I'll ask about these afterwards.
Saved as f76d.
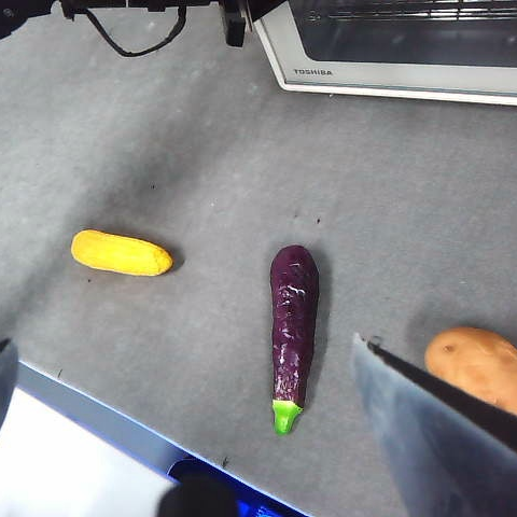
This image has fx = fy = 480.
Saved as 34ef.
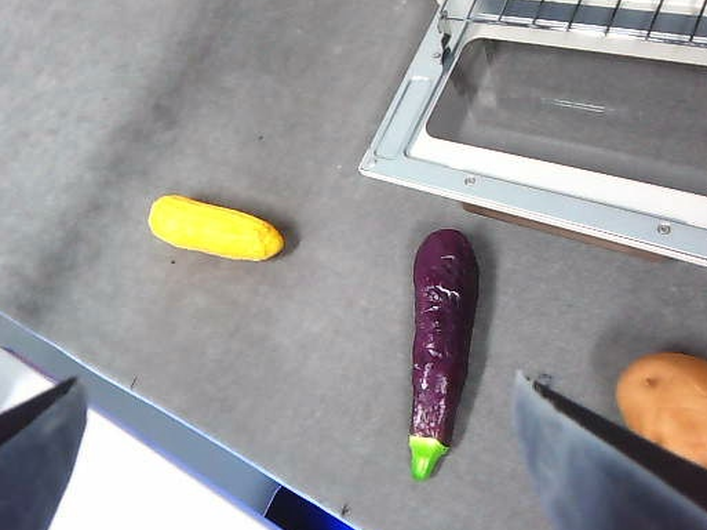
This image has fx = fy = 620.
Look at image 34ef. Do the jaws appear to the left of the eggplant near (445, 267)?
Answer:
yes
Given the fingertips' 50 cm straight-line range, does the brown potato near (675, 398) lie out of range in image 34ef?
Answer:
no
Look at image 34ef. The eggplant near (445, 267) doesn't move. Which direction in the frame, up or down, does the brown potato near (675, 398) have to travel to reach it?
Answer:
up
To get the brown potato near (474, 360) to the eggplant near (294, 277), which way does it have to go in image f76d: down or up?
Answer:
up
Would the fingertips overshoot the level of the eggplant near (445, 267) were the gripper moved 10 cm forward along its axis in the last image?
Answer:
no
